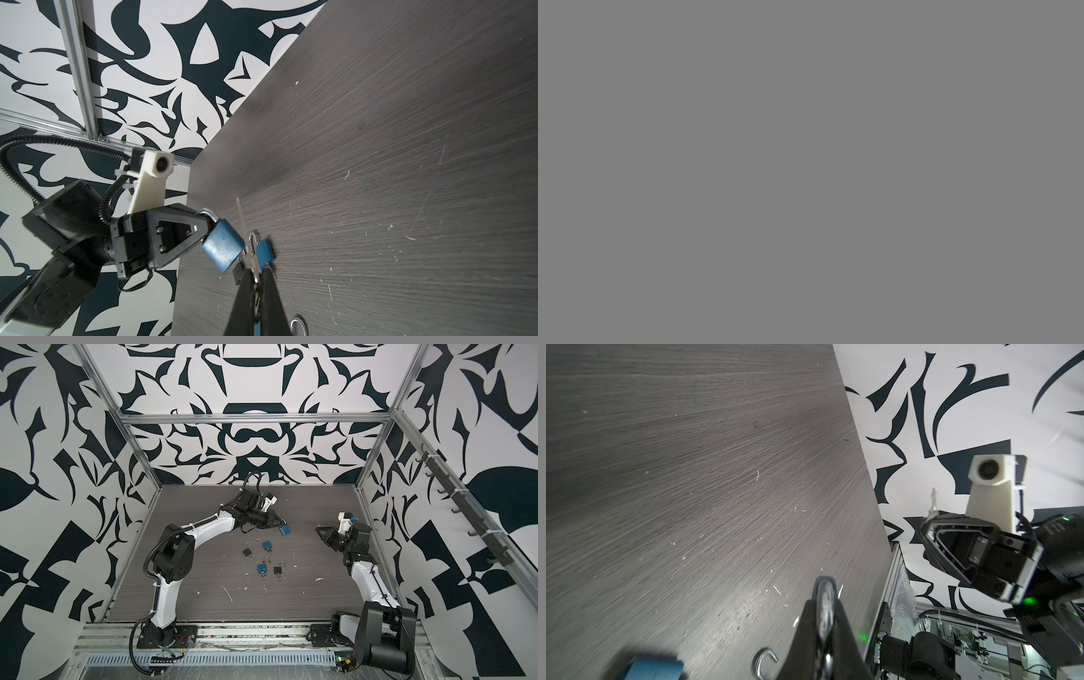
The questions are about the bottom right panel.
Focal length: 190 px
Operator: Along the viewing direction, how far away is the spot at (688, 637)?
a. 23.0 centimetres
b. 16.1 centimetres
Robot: b. 16.1 centimetres
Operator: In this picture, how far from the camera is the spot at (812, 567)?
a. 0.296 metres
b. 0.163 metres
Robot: a. 0.296 metres
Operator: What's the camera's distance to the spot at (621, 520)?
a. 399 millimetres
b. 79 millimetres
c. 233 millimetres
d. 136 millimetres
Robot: d. 136 millimetres
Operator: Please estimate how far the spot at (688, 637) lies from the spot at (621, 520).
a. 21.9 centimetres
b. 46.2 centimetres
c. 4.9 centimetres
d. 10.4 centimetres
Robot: d. 10.4 centimetres
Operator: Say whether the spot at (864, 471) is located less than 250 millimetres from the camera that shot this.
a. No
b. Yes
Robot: a. No
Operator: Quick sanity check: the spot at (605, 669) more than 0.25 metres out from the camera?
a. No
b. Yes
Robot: a. No
